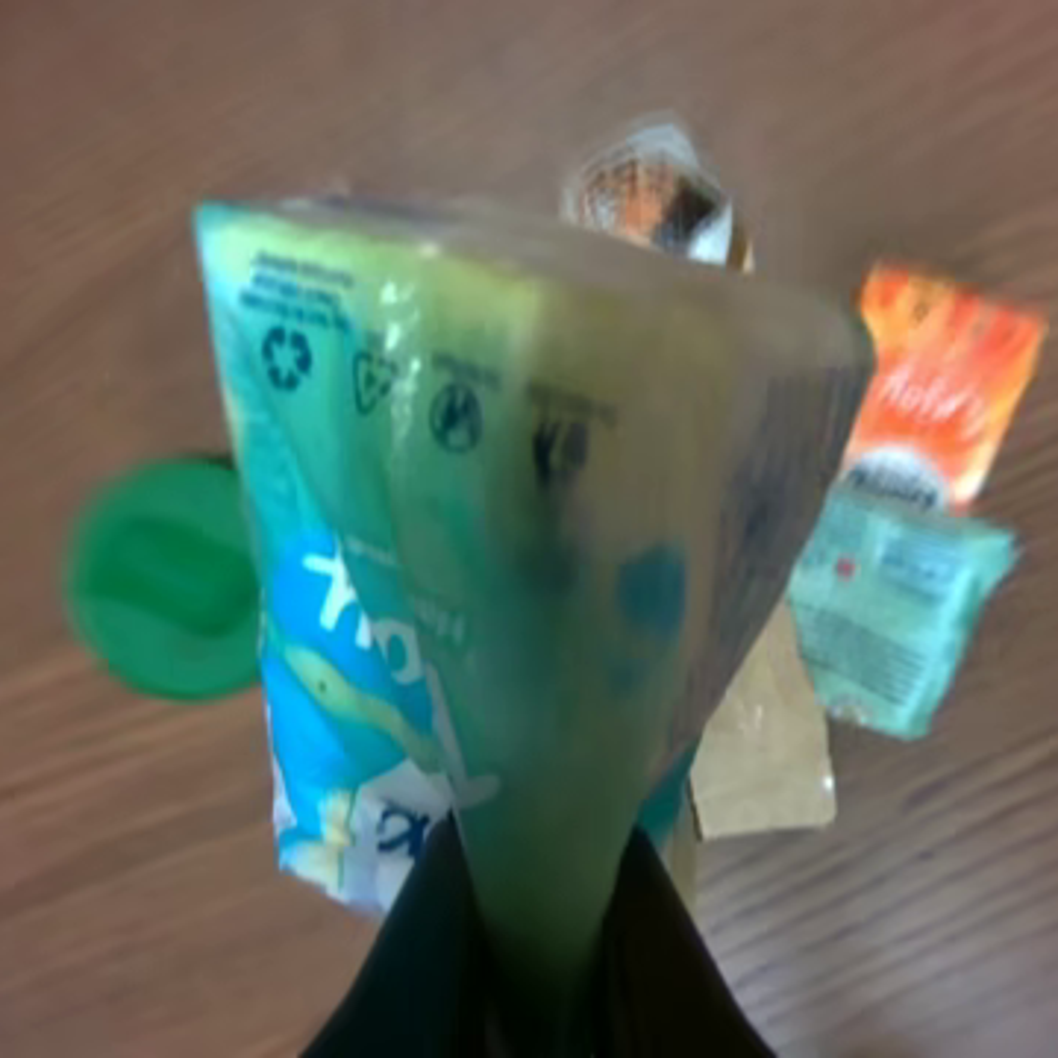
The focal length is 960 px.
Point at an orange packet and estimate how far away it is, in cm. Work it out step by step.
Pixel: (953, 342)
Endpoints: (897, 498), (960, 287)
Apparent size = sqrt((960 - 897)**2 + (498 - 287)**2) = 220 px
Actual size ~ 6.1 cm
Distance = focal length * actual size / apparent size = 960 * 6.1 / 220 = 26.6 cm
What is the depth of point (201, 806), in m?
0.341
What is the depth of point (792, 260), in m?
0.305
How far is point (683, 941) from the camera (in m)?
0.068
